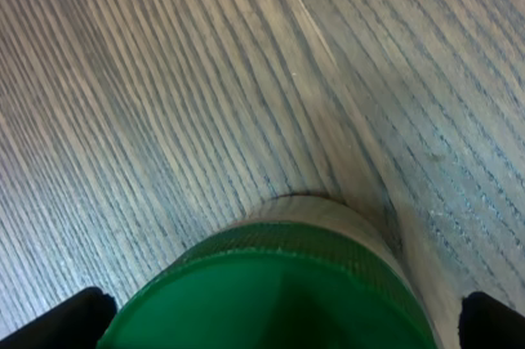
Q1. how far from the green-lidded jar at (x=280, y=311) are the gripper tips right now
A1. 27 mm

